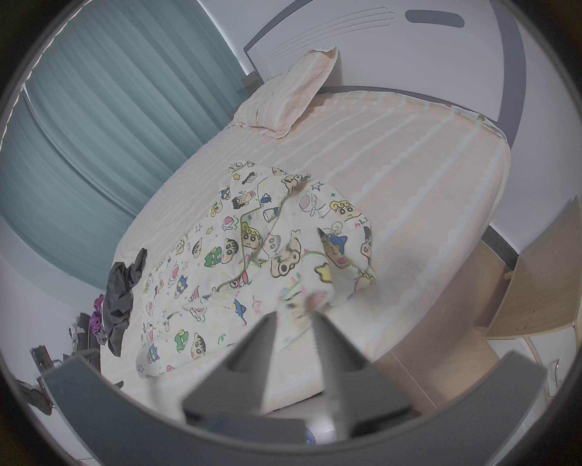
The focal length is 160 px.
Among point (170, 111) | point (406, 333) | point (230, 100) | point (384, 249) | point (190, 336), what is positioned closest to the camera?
point (406, 333)

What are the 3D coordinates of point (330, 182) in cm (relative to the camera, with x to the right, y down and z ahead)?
(7.6, -9.6, 28.4)

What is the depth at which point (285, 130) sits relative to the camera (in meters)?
0.485

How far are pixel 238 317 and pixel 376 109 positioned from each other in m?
0.618

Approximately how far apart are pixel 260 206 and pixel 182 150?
1491 mm

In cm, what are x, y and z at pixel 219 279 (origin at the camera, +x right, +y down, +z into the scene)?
(-12.5, 8.2, 25.5)

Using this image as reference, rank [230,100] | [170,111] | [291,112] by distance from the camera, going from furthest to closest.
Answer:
[230,100] → [170,111] → [291,112]

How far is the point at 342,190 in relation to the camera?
0.264 meters

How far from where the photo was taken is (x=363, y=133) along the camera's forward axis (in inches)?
12.79

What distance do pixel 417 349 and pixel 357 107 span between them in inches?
24.11

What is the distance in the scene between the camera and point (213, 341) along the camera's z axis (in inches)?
7.77

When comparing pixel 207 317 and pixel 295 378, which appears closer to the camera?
pixel 295 378

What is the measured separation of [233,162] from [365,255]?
20.95 inches

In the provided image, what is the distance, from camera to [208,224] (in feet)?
1.226

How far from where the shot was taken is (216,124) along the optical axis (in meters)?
1.230

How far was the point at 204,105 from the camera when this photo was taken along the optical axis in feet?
3.470

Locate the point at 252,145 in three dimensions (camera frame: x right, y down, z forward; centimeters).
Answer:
(-14.5, -32.9, 53.1)

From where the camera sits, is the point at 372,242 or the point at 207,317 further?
the point at 207,317

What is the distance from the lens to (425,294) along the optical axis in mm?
145

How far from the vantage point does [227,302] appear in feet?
0.747

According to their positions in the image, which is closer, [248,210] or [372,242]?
[372,242]

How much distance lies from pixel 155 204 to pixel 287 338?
116.1 centimetres

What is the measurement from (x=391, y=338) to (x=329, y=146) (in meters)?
0.389
